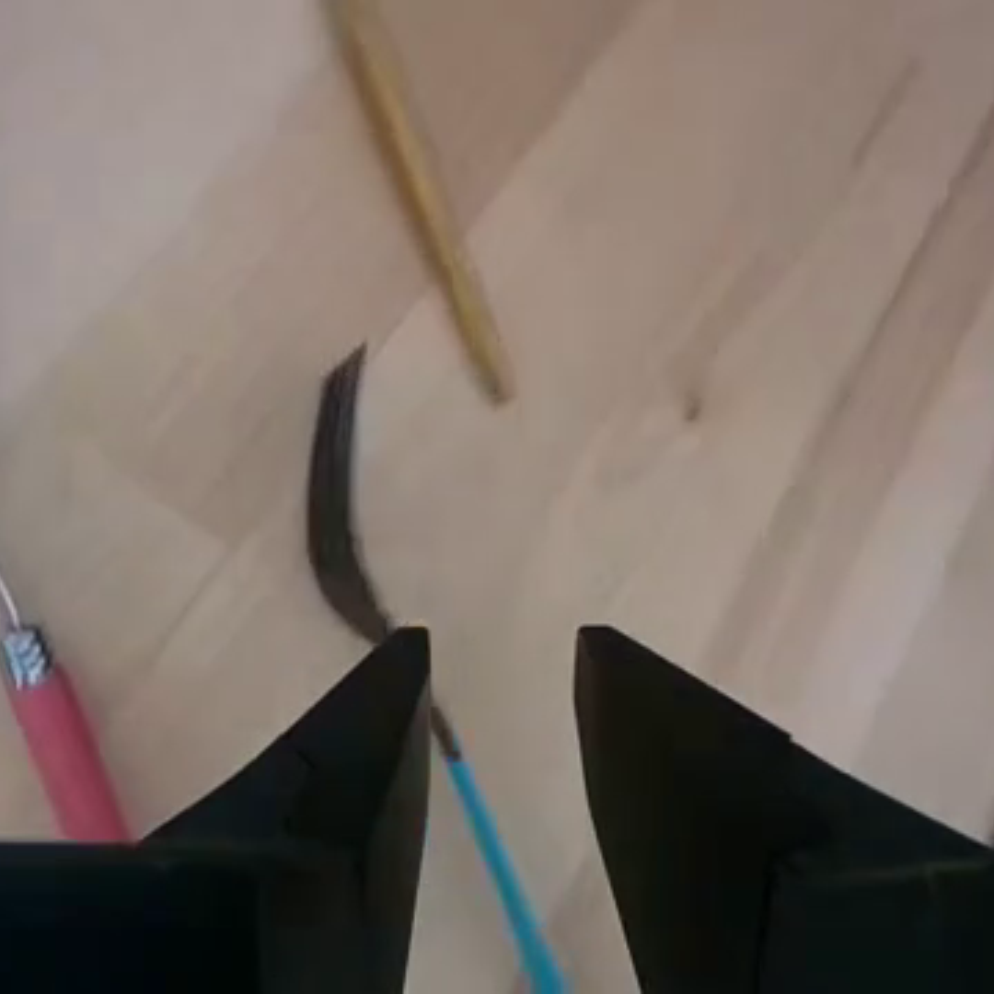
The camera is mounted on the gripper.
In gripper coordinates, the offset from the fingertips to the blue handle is 1.2 centimetres to the right, 8.4 centimetres down and 3.9 centimetres forward.
